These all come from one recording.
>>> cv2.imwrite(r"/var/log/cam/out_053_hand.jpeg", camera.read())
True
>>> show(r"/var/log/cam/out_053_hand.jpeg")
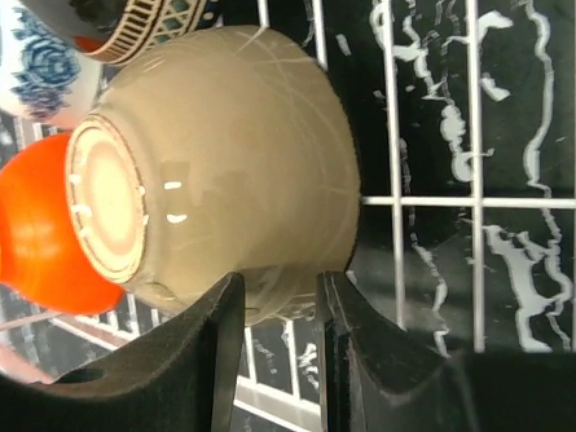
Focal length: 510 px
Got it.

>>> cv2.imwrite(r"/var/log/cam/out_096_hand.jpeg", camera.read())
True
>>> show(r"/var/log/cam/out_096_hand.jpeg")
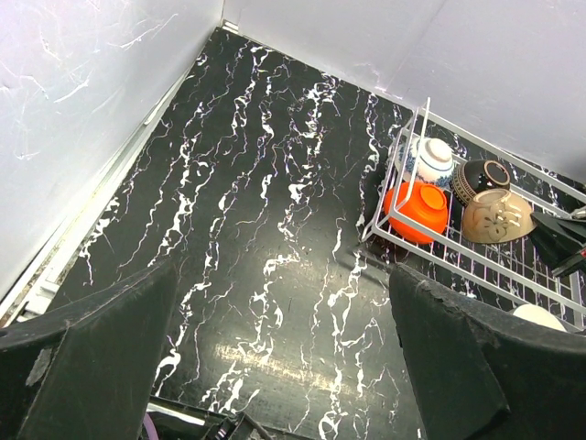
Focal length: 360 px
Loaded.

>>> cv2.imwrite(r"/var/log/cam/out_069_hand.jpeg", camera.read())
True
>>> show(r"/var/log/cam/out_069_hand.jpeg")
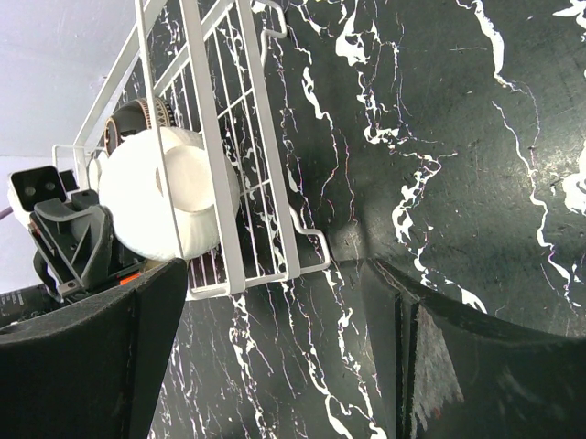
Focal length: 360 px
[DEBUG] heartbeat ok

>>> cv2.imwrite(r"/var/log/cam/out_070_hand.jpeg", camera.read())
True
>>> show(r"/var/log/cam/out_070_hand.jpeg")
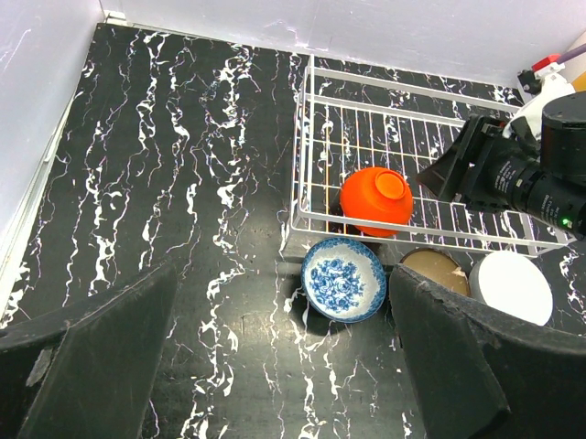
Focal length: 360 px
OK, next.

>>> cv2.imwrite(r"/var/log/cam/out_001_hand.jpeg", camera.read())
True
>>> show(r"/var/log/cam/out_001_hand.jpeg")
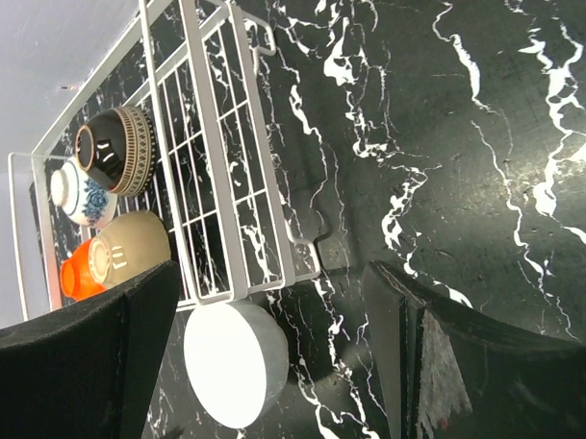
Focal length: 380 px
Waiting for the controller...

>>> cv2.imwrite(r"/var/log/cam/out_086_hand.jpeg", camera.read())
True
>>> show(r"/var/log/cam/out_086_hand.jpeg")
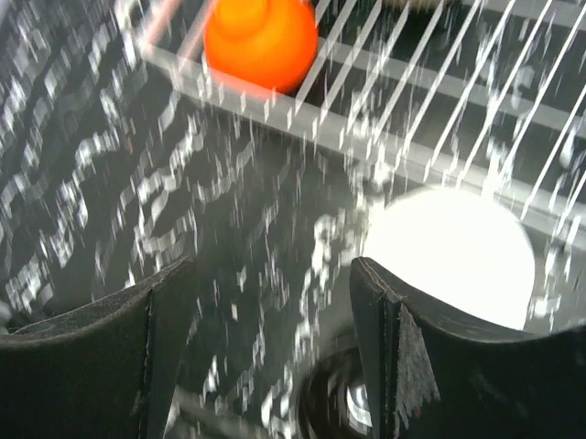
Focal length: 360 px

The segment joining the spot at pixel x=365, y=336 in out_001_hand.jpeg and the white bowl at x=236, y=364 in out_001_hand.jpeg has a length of 0.121 meters.
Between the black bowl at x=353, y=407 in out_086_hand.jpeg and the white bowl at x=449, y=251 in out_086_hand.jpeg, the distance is 0.167 meters.
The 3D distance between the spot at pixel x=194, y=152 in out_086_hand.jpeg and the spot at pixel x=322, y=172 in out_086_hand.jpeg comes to 0.151 meters.
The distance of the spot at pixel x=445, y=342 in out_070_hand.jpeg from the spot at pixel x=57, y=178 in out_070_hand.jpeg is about 0.571 meters.
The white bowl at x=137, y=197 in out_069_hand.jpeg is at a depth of 0.271 meters.
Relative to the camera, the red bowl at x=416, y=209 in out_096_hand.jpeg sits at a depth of 0.554 meters.
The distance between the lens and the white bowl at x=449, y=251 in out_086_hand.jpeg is 0.268 meters.
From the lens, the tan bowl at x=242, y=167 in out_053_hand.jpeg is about 0.145 meters away.
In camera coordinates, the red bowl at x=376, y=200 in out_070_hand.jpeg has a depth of 0.497 meters.
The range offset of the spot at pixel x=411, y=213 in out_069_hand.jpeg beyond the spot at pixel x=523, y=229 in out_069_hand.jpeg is 0.053 meters.
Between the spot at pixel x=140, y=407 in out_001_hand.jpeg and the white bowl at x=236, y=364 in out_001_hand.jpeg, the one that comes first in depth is the spot at pixel x=140, y=407 in out_001_hand.jpeg.
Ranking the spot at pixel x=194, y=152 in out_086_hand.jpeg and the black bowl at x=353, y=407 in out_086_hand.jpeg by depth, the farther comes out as the spot at pixel x=194, y=152 in out_086_hand.jpeg.
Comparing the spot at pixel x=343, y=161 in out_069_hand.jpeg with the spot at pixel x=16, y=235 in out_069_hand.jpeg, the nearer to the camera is the spot at pixel x=343, y=161 in out_069_hand.jpeg.
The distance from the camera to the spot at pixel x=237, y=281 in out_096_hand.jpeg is 0.511 meters.
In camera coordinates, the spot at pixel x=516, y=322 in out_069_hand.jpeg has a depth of 0.215 meters.
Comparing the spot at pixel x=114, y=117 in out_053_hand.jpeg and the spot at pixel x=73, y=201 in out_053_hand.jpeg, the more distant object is the spot at pixel x=73, y=201 in out_053_hand.jpeg.
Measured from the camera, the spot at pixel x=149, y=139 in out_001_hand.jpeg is 0.433 meters away.
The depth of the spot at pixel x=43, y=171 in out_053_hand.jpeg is 0.271 meters.
